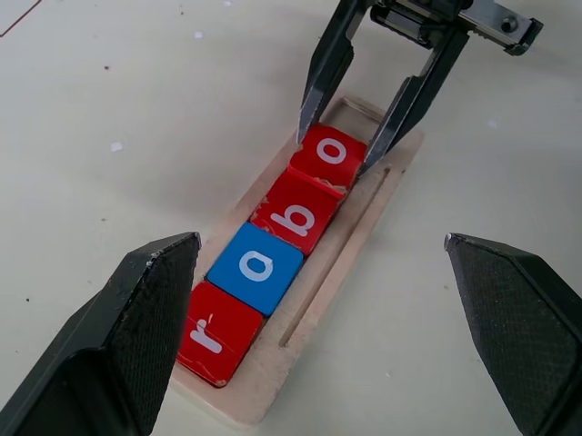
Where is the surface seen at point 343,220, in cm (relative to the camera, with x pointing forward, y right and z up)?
(17.4, 2.5, -0.1)

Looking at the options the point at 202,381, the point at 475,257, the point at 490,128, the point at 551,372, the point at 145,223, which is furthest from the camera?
the point at 490,128

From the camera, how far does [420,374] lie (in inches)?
5.84

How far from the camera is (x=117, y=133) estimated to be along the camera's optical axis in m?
0.19

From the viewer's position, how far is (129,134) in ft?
0.62

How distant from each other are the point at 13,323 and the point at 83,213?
0.177 ft

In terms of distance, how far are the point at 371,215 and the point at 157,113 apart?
0.13 meters

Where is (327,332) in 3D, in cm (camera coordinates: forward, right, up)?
(14.9, 1.5, -4.8)

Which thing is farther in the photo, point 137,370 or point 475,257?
point 475,257

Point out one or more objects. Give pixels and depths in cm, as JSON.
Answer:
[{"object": "wooden tray", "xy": [386, 196], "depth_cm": 18.1}]

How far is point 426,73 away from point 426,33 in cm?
1.9

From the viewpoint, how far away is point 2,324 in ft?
0.48

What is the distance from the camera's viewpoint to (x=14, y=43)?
0.672 ft

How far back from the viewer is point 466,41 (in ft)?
0.52

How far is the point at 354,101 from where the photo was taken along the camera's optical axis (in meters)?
0.21

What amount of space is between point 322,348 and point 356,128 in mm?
120

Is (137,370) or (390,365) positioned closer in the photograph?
(137,370)

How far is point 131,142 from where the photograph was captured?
186 mm
